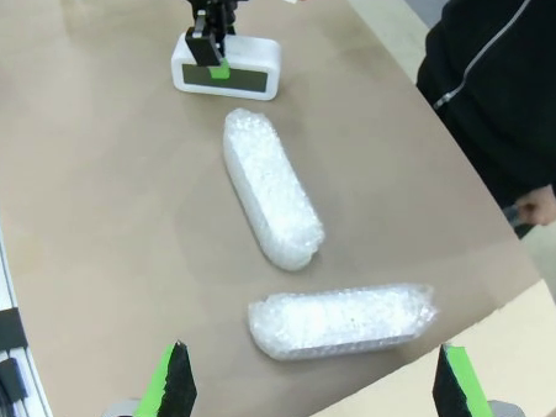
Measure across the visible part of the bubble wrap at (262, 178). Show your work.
Real size ≈ 17.9 cm
Endpoints: (230, 113), (305, 265)
Size in pixels = √((305 - 230)² + (265 - 113)²) = 169 px
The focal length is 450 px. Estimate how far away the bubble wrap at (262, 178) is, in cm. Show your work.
Distance from the camera = focal length · real size / size in pixels = 450 · 17.9 / 169 = 47.7 cm
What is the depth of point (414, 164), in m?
0.56
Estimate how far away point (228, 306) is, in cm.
46.6
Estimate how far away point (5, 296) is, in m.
0.57
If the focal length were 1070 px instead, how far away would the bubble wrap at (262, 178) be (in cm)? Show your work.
Distance from the camera = focal length · real size / size in pixels = 1070 · 17.9 / 169 = 113.3 cm
